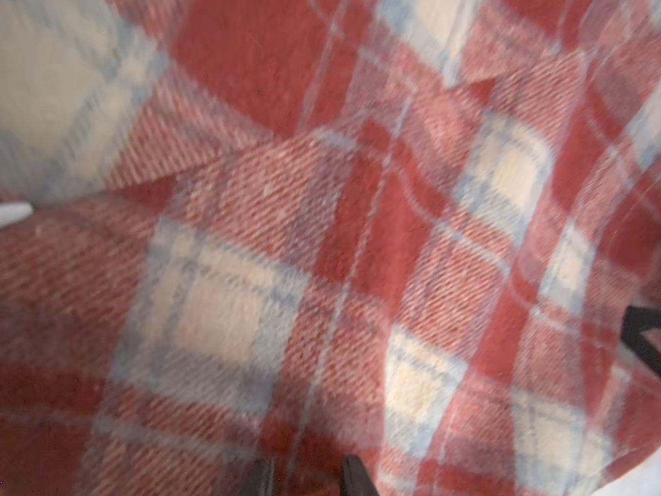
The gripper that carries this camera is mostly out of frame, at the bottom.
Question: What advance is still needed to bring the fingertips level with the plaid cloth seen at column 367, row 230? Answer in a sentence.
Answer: The forward offset of the plaid cloth from the gripper's fingertips along the tool axis is 0.043 metres.

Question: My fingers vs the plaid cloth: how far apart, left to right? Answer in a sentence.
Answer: Laterally, the plaid cloth lies away from the gripper tips by 0.022 metres to the right.

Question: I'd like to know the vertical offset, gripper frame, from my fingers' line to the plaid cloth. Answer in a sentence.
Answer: In the tool frame, the up-or-down offset from the tool line to the plaid cloth is 0.054 metres up.

